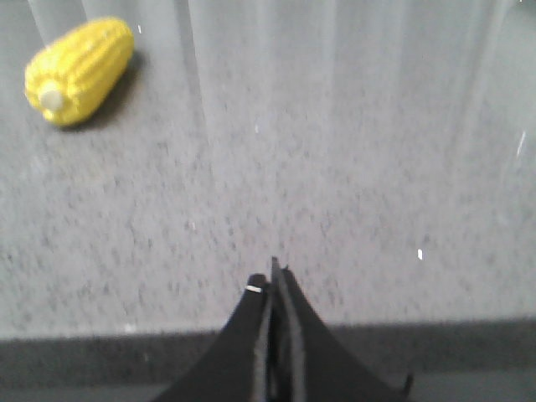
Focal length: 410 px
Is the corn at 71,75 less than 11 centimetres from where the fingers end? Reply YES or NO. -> NO
